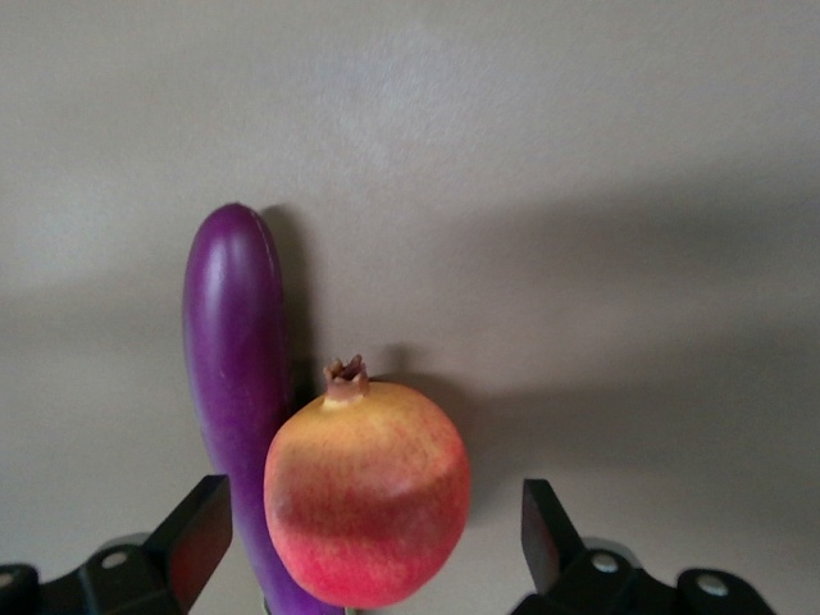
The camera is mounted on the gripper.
<question>Would the eggplant be in the half of this photo touching the neighbouring image if the neighbour went on the left?</question>
<answer>yes</answer>
<question>Starting at the eggplant in the picture, which direction, left or right, leads horizontally to the pomegranate?</question>
<answer>right</answer>
